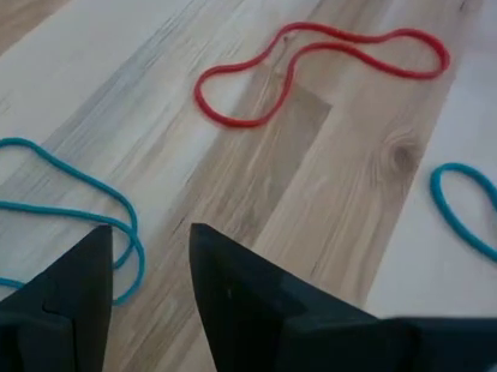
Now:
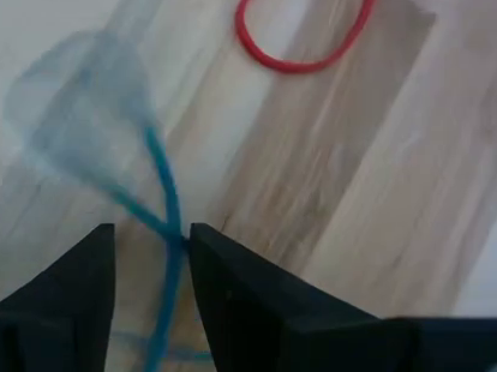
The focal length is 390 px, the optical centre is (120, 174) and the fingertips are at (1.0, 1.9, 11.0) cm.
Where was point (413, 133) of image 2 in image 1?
[322, 177]
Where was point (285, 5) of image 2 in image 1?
[229, 85]
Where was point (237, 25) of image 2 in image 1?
[195, 94]
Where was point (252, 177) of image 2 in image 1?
[203, 192]
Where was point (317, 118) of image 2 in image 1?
[252, 158]
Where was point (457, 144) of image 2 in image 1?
[355, 188]
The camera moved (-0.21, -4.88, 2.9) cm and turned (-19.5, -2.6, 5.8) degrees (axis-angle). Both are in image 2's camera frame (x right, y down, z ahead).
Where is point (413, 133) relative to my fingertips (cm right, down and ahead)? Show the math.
Same point in image 1: (322, 177)
Lens distortion: small
With the camera's turn undone = (322, 177) rotated by (19.5, 2.6, -5.8) degrees = (352, 13)
Shift in y = 13 - 133 = -120 px
Pixels from centre = 13 - 174 = -161 px
Depth = (focal length * move down - pixels from centre * move ahead) / shift = (390 * (-4.88) - (-161) * 2.9) / (-120) = (-1903.2 - (-466.9)) / (-120) = -1436.3 / (-120) = 12.0 cm
Right of the camera: about 9.2 cm
Down from the camera: about -1.3 cm
Offset = (right, down, depth) - fingertips = (9.2, -1.3, 12.0) - (1.0, 1.9, 11.0) = (8.2, -3.2, 1.0) cm
Between the fingers? no
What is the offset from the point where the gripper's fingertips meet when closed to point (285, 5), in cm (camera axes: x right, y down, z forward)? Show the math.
Same point in image 1: (229, 85)
Lens distortion: small
With the camera's turn undone = (229, 85) rotated by (19.5, 2.6, -5.8) degrees = (249, -90)
Shift in y = -90 - 5 = -95 px
Pixels from centre = -90 - 174 = -264 px
Depth = (focal length * move down - pixels from centre * move ahead) / shift = (390 * (-4.88) - (-264) * 2.9) / (-95) = (-1903.2 - (-765.6)) / (-95) = -1137.6 / (-95) = 12.0 cm
Right of the camera = (x - centre x) * depth / focal length = (285 - 120) * 12.0 / 390 = 5.1 cm
Down from the camera = (y - centre y) * depth / focal length = (5 - 174) * 12.0 / 390 = -5.2 cm
Offset = (right, down, depth) - fingertips = (5.1, -5.2, 12.0) - (1.0, 1.9, 11.0) = (4.1, -7.1, 1.0) cm
Between the fingers? no
